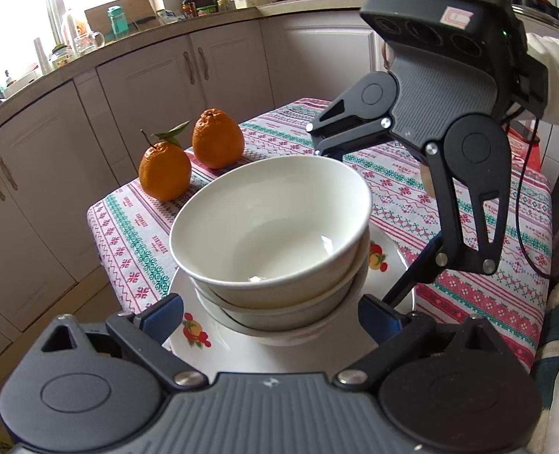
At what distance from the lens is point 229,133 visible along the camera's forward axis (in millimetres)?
390

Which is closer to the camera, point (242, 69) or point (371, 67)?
point (371, 67)

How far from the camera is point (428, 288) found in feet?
0.721

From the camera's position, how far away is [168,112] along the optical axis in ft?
3.085

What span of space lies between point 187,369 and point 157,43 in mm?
1077

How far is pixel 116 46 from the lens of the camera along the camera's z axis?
2.122ft

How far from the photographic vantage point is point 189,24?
0.787m

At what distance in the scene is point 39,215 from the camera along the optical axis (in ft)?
2.268

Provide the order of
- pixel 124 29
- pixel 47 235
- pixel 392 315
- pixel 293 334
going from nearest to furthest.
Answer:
pixel 392 315 → pixel 293 334 → pixel 47 235 → pixel 124 29

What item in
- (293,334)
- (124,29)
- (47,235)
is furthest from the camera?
(124,29)

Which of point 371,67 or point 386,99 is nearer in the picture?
point 386,99

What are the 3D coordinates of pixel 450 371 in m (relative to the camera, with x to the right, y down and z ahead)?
(0.044, 0.036, 0.054)

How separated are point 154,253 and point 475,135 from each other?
0.319 m

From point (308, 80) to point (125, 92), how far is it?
2.454 ft

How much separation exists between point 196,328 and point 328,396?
0.532 ft

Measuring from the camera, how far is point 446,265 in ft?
0.425

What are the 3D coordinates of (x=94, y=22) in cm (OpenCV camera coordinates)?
(-84.5, -95.9, 80.5)

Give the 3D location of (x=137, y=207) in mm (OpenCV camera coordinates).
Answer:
(-213, -30, 379)

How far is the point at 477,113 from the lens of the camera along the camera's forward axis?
0.118 m

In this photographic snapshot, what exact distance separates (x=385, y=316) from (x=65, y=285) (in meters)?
1.178

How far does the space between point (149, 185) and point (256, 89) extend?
1.037 metres

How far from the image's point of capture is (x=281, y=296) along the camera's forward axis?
0.115 m

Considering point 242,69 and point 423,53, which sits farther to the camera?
point 242,69
